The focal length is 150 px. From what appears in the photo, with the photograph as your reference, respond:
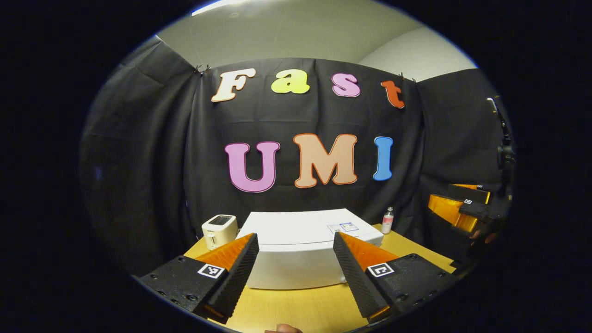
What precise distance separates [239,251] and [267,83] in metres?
0.915

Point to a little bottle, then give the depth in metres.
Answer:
[388, 220], 0.621 metres

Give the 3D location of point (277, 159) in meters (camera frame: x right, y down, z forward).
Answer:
(-0.091, -0.057, 0.737)

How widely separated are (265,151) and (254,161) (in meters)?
0.079

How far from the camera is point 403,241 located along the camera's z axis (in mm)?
528

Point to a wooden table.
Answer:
(296, 305)

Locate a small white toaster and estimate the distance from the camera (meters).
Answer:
[219,230], 0.490 meters

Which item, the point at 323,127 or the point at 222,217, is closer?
the point at 222,217

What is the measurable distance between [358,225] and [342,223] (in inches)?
1.96

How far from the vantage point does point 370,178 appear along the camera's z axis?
0.764 meters

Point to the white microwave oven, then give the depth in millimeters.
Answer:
(305, 249), 280 millimeters

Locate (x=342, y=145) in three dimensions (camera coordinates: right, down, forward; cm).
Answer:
(24.7, -14.2, 73.8)

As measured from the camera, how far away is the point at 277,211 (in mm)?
753

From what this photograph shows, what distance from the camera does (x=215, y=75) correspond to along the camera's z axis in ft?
2.297

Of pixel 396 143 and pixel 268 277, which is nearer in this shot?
pixel 268 277

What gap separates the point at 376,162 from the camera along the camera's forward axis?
759 millimetres

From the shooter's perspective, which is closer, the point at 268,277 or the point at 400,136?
the point at 268,277

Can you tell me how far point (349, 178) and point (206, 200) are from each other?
2.701ft

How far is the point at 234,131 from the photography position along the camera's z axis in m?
0.726

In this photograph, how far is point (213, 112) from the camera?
71.0 centimetres

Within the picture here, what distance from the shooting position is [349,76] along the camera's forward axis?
0.754 metres
